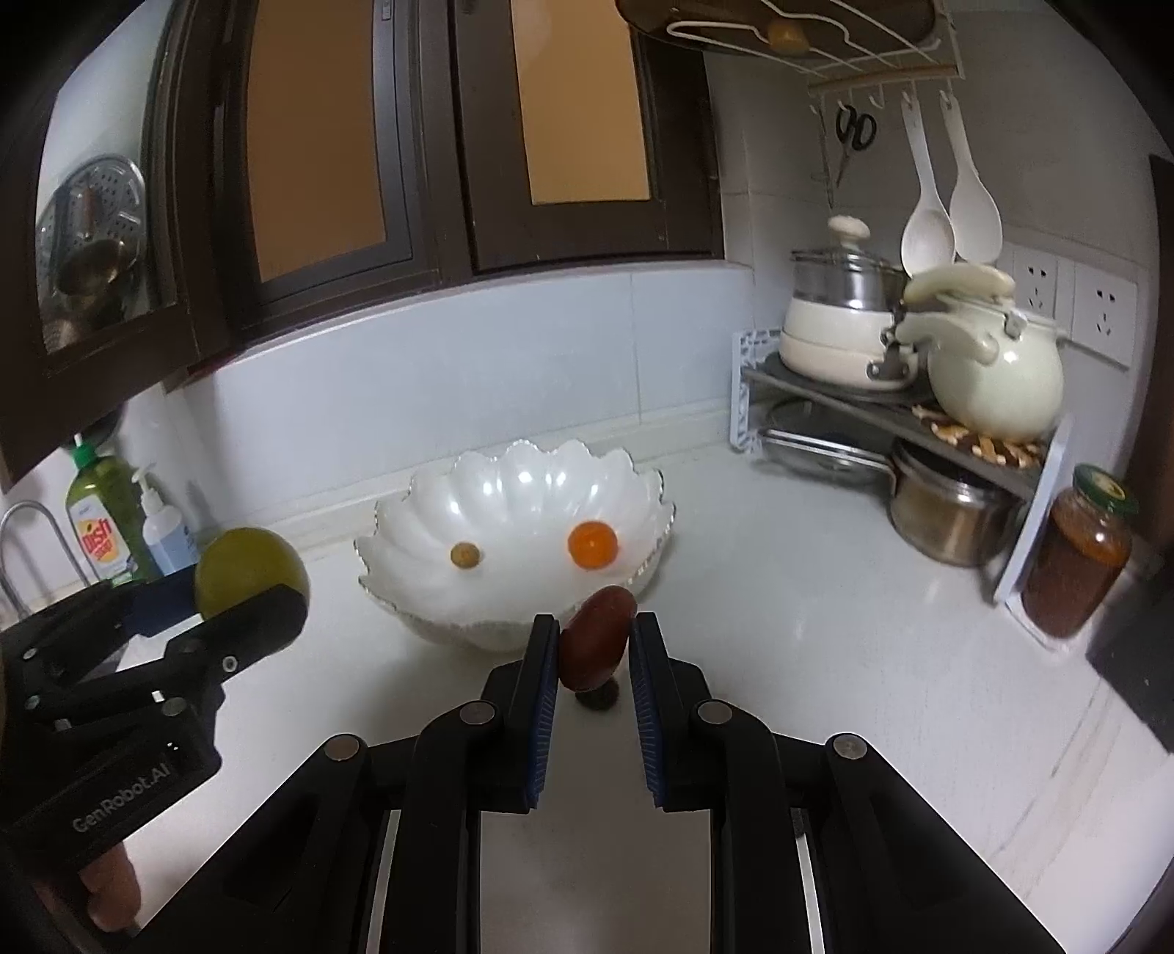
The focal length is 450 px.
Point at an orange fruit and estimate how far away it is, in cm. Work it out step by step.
Position in the image: (591, 543)
Edge pixels: (566, 545), (618, 545)
Size in pixels = 618 - 566 = 52 px
Physical size ≈ 4.6 cm
Depth = focal length × physical size / size in pixels = 450 × 4.6 / 52 = 39.8 cm
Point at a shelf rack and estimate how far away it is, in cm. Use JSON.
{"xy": [880, 418], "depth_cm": 36.5}
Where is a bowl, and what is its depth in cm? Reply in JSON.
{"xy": [412, 514], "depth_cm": 44.1}
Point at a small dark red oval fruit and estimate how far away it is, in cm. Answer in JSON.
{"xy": [596, 635], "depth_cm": 11.3}
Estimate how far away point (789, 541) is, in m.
0.425
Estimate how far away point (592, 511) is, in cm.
46.7
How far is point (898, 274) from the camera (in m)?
0.345
